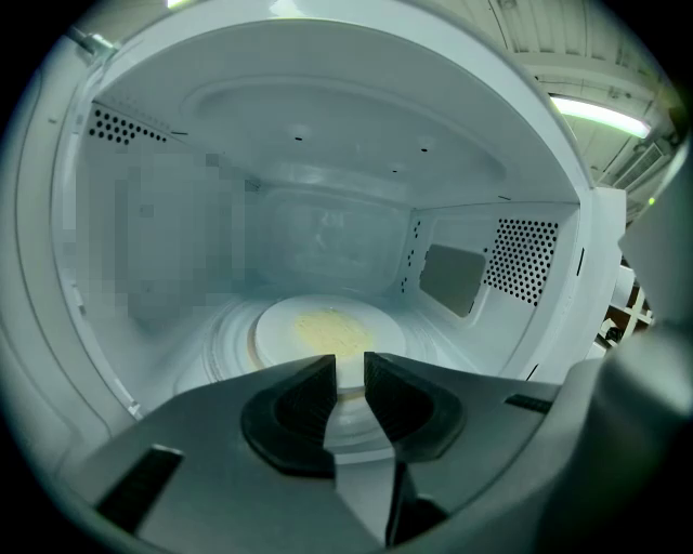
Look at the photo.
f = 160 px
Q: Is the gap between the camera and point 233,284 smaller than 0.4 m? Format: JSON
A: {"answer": true}
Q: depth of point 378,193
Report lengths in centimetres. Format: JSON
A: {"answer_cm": 24}
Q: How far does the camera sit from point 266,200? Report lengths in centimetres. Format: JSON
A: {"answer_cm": 25}
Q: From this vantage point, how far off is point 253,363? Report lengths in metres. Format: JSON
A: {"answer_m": 0.11}
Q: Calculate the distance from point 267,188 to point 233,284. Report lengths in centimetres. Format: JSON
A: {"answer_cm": 16}
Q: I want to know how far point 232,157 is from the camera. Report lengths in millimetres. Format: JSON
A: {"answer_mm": 124}
